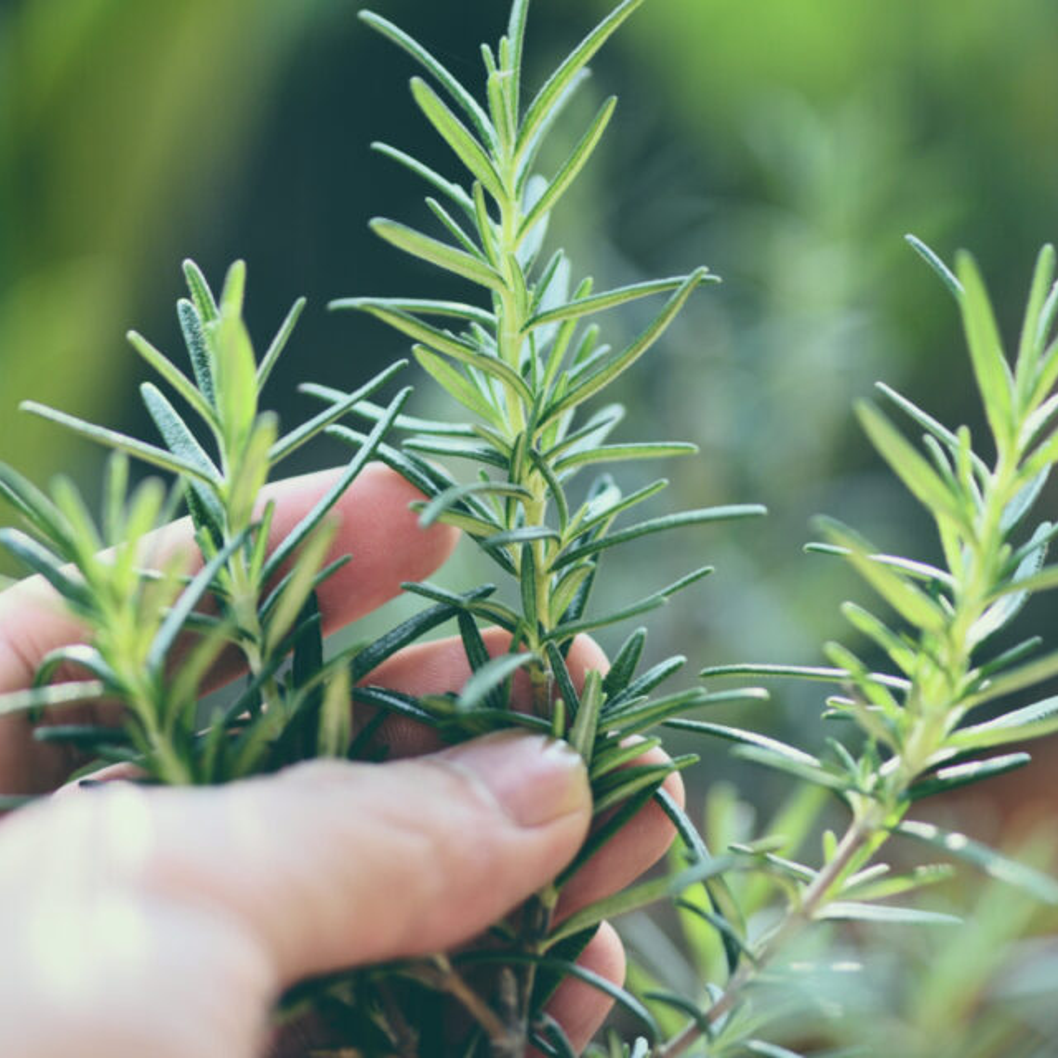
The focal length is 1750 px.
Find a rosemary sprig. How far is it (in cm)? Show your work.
Position in the image: (172, 597)
Edge pixels: (172, 781), (238, 263)
Apparent span = √((238 - 172)² + (781 - 263)²) = 522 px
True span ≈ 6.4 cm
Distance from the camera = focal length × true span / apparent span = 1750 × 6.4 / 522 = 21.5 cm
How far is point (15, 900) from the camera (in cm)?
21.0
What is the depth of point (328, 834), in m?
0.216
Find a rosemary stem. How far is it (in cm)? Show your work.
Position in the image: (782, 929)
Edge pixels: (673, 1057), (875, 822)
Apparent span = √((875 - 673)² + (1057 - 822)²) = 310 px
True span ≈ 4.1 cm
Distance from the camera = focal length × true span / apparent span = 1750 × 4.1 / 310 = 23.1 cm
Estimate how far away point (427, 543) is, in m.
0.281
